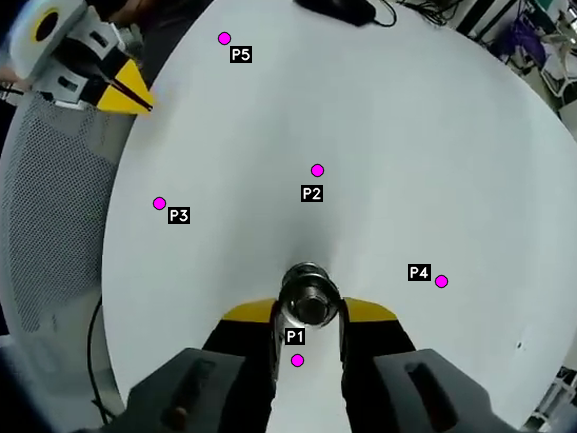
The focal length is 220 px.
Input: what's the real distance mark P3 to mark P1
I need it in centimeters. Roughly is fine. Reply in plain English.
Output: It comes to 19 cm.
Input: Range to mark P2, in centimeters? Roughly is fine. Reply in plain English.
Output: The depth is 18 cm.
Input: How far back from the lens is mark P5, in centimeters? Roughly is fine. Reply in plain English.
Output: 20 cm or so.
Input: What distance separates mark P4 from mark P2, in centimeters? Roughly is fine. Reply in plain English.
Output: Around 16 cm, point to point.
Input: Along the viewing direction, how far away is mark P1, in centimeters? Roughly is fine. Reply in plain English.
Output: Estimated at 17 cm.
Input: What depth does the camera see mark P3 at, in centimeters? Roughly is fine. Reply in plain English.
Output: It's roughly 18 cm from the lens.
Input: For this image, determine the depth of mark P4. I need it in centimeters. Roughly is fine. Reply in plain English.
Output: Somewhere near 17 cm.
